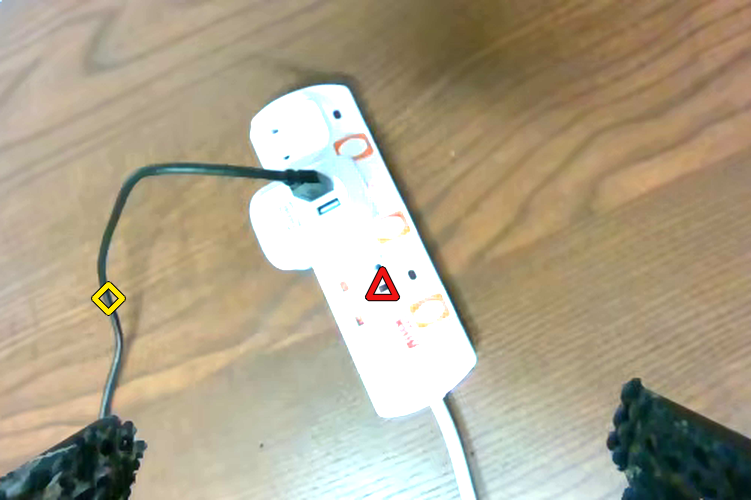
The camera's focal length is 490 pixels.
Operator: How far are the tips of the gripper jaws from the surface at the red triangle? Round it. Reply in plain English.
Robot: It measures 8 in.
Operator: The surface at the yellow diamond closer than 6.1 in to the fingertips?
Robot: no
